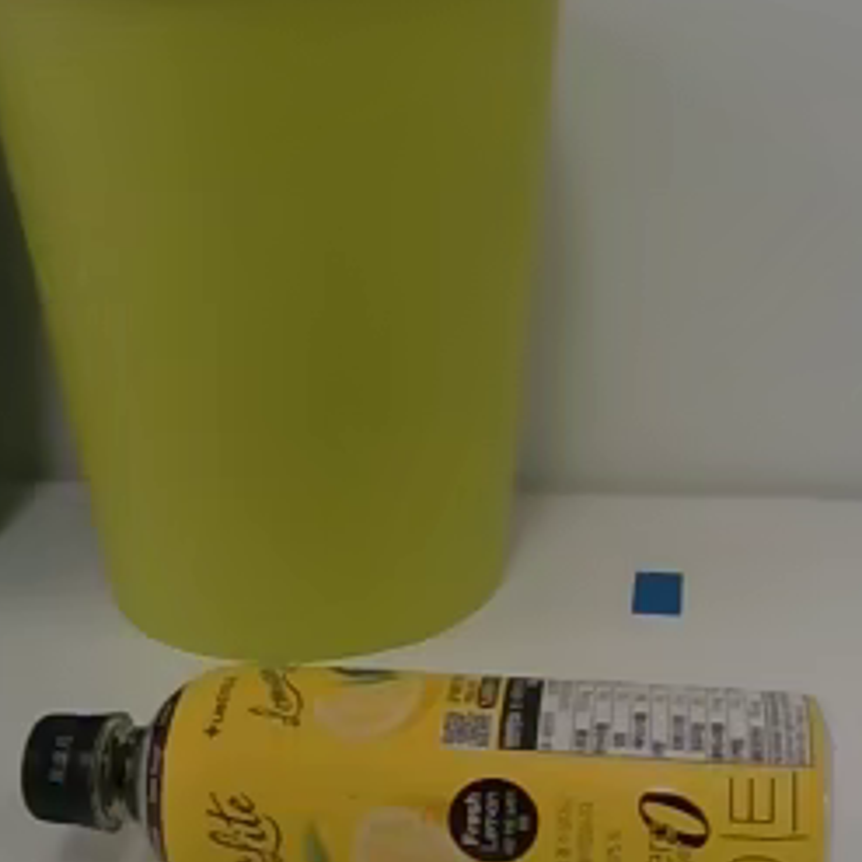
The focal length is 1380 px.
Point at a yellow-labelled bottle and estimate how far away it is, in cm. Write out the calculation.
Position in the image: (528, 804)
Endpoints: (26, 774), (824, 824)
Apparent size = √((824 - 26)² + (824 - 774)²) = 800 px
True size ≈ 20.2 cm
Depth = focal length × true size / apparent size = 1380 × 20.2 / 800 = 34.8 cm
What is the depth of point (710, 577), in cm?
54.7
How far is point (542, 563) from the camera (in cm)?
56.4
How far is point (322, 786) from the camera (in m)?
0.330
